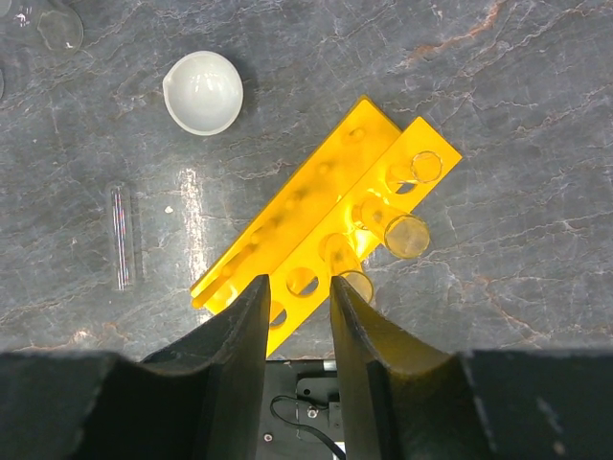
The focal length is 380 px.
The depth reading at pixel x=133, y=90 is 0.33 m.
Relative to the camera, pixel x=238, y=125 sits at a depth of 0.33 m.
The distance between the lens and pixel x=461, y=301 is 0.34 m.
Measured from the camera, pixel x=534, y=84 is 0.31 m away.
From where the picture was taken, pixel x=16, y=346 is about 0.37 m away.
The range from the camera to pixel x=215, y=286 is 0.33 m.
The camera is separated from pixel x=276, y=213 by 0.32 m.
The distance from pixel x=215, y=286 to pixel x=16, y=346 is 0.22 m.
